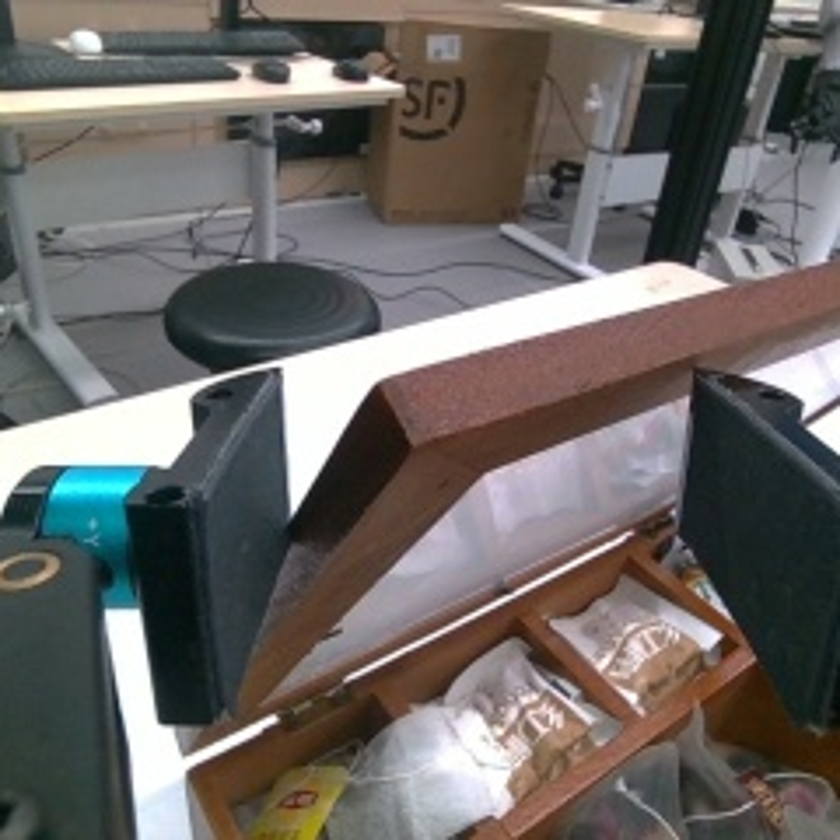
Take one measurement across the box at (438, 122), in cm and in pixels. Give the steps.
True size ~ 55.3 cm
Edges: (375, 112), (530, 138)
Size in pixels = sqrt((530 - 375)**2 + (138 - 112)**2) = 157 px
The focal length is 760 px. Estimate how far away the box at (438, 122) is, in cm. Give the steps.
Depth = focal length * true size / size in pixels = 760 * 55.3 / 157 = 267.7 cm
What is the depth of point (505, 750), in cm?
24.7
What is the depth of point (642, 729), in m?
0.248
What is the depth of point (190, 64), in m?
1.455
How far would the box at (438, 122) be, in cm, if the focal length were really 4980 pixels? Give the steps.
Depth = focal length * true size / size in pixels = 4980 * 55.3 / 157 = 1754.1 cm
